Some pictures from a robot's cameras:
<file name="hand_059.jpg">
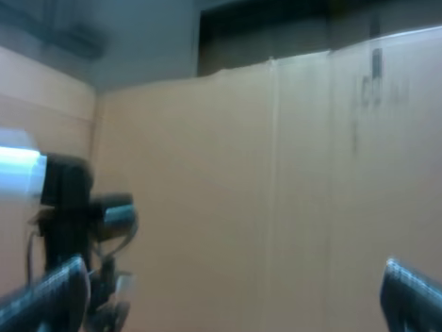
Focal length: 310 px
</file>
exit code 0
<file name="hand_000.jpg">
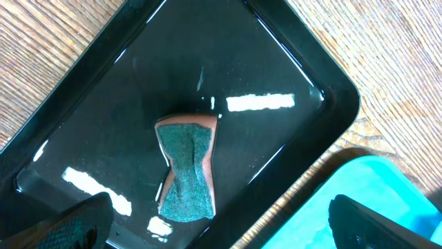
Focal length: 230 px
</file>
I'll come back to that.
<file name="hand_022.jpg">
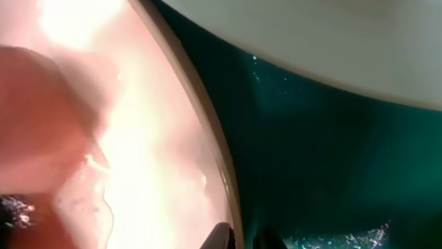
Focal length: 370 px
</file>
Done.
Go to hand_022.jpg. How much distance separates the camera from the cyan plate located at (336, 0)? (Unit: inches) 3.0 in.
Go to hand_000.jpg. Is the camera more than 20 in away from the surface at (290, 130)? No.
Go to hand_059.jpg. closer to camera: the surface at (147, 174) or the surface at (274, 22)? The surface at (274, 22).
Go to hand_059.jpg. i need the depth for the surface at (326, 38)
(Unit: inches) 27.1 in.
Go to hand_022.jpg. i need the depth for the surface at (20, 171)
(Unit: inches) 3.9 in.
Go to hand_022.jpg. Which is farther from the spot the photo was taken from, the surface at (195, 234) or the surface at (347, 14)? The surface at (195, 234).
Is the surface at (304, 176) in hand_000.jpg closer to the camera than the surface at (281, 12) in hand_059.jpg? Yes.
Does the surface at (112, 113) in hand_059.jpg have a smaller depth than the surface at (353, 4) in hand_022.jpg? No.
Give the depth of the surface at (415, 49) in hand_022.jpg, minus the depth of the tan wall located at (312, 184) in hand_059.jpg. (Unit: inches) -23.9 in.
